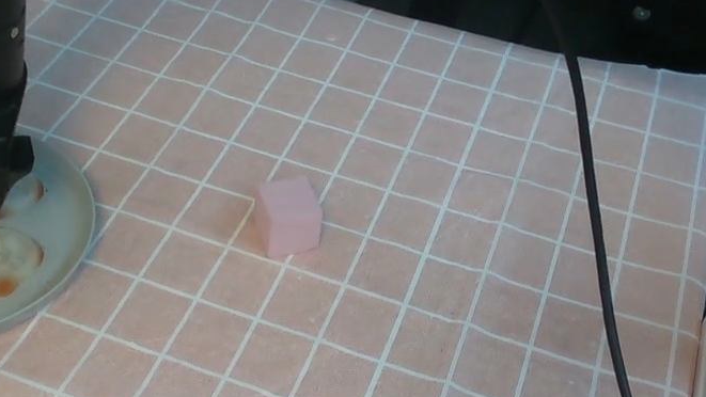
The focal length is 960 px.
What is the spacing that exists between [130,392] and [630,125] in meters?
0.472

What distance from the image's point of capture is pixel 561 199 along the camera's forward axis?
0.732m

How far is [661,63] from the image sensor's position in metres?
1.012

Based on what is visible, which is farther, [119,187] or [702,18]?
[702,18]

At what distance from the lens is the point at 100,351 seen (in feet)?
1.853

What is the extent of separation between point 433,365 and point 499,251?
120 mm

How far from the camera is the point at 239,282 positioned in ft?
2.051

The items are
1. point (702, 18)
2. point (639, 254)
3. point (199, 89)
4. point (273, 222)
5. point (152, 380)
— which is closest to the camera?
point (152, 380)

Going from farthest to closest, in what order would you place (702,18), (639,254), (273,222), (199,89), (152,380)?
(702,18) → (199,89) → (639,254) → (273,222) → (152,380)

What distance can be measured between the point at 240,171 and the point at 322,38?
194mm

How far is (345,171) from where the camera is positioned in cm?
72.4

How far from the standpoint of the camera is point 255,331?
59.4 cm

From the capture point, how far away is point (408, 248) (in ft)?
2.203

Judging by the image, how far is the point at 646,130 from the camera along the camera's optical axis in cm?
80.6

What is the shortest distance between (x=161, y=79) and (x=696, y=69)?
21.58 inches

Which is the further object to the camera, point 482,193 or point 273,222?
point 482,193

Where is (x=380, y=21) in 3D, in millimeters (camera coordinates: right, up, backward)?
(24, 157, -884)

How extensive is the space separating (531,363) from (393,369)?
0.288 ft

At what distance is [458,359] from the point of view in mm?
602

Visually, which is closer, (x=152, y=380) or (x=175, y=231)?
(x=152, y=380)

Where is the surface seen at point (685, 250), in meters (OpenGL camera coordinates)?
(0.232, -0.038, -0.703)

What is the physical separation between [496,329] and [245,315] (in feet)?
0.530

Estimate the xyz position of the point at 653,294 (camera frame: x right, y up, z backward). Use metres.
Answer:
(0.200, -0.065, -0.664)
